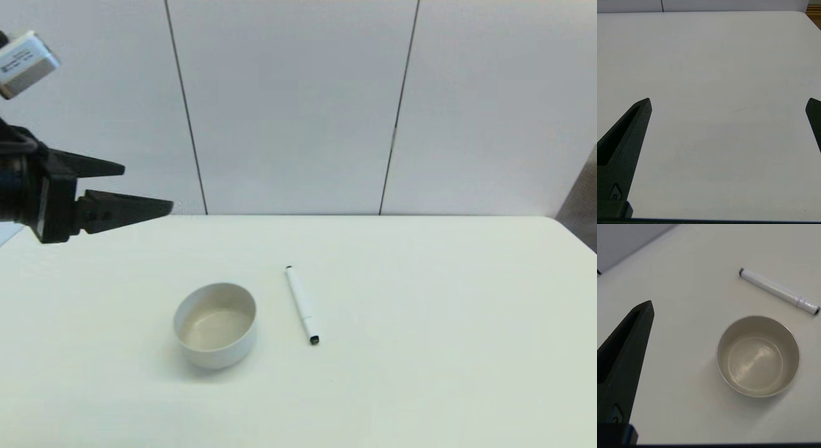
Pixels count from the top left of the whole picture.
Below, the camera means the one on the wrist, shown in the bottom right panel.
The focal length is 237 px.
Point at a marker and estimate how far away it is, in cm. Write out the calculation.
Pixel: (780, 291)
Endpoints: (739, 271), (819, 312)
Size in the image = √((819 - 739)² + (312 - 271)²) = 90 px
True size ≈ 15.5 cm
Depth = focal length × true size / size in the image = 237 × 15.5 / 90 = 40.8 cm
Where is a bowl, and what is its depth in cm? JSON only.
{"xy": [758, 356], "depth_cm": 36.7}
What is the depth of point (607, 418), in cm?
6.9
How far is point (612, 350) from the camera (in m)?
0.088
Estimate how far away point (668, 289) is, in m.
0.435
